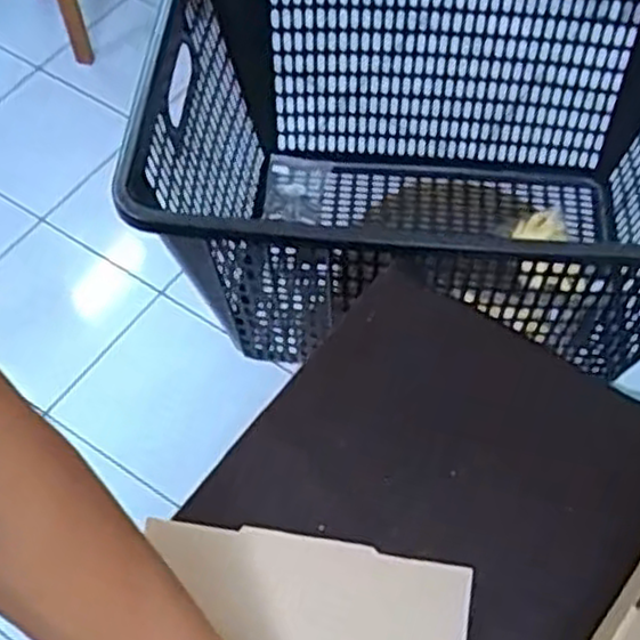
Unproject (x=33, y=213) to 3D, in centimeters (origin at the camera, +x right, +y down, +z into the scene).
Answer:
(-57.1, -20.8, 168.6)

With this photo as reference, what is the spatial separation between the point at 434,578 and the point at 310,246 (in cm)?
29.7

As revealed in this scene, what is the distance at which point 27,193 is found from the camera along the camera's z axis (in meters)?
1.723

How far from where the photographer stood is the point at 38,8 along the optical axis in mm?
1980

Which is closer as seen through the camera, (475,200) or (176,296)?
(475,200)

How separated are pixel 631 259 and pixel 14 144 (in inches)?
61.46

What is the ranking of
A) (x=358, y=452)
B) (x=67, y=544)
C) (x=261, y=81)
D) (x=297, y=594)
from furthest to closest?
(x=261, y=81), (x=358, y=452), (x=297, y=594), (x=67, y=544)

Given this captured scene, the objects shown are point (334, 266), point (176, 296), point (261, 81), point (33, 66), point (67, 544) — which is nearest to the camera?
point (67, 544)

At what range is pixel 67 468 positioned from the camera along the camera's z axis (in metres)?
0.350

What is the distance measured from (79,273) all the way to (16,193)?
0.201m

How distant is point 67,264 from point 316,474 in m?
1.327

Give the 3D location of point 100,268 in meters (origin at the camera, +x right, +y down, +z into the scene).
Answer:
(-0.447, -0.102, 1.712)

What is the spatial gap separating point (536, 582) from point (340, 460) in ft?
0.465

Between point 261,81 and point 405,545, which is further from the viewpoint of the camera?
point 261,81

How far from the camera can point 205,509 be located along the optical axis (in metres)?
0.501

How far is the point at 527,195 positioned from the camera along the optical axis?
1075mm

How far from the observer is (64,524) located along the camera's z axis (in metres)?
0.342

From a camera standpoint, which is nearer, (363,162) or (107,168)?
(363,162)

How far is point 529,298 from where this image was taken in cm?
71.5

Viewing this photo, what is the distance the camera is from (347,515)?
1.649 feet

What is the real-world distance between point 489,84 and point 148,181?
0.492 m

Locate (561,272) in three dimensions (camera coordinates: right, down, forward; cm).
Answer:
(19.6, -3.8, 66.9)

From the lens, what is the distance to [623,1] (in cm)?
91.3
